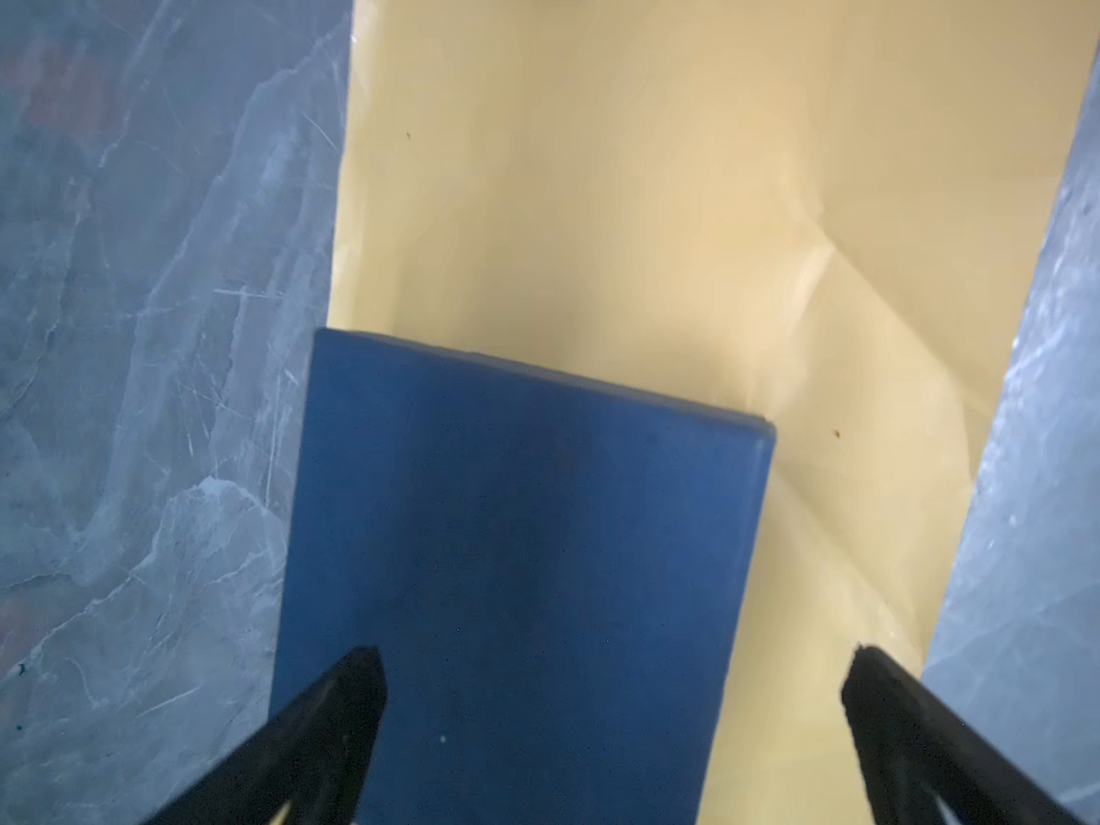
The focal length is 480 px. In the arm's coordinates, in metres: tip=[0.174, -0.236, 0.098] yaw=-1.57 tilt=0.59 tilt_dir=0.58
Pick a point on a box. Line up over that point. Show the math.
Box: at (526, 564)
Spot straight below the gripper: (648, 633)
Gap right in the picture ≈ -0.029 m
Gap up in the picture ≈ 0.014 m
Picture right, in the arm's axes = (cos(yaw), sin(yaw)) = (cos(-1.57), sin(-1.57)) = (0.001, -1.000)
Picture up, in the arm's axes = (-sin(yaw), cos(yaw)) = (1.000, 0.001)
Move = gap right · picture right + gap up · picture up = -0.029 · (0.001, -1.000) + 0.014 · (1.000, 0.001) = (0.014, 0.029) m
Target = tip + move = (0.174, -0.236) + (0.014, 0.029) = (0.188, -0.207) m
Distance to move = √(0.014² + 0.029²) = 0.032 m
Already lined up (within 0.02 m)? 0.032 ≥ 0.02, so no
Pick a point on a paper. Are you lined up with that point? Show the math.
Paper: at (629, 193)
Spot straight below the gripper: (648, 633)
Gap right in the picture ≈ -0.024 m
Gap up in the picture ≈ 0.128 m
Picture right, in the arm's axes = (cos(yaw), sin(yaw)) = (cos(-1.57), sin(-1.57)) = (0.001, -1.000)
Picture up, in the arm's axes = (-sin(yaw), cos(yaw)) = (1.000, 0.001)
Move = gap right · picture right + gap up · picture up = -0.024 · (0.001, -1.000) + 0.128 · (1.000, 0.001) = (0.128, 0.024) m
Target = tip + move = (0.174, -0.236) + (0.128, 0.024) = (0.302, -0.212) m
Distance to move = √(0.128² + 0.024²) = 0.130 m
Lined up (within 0.02 m)? 0.130 ≥ 0.02, so no
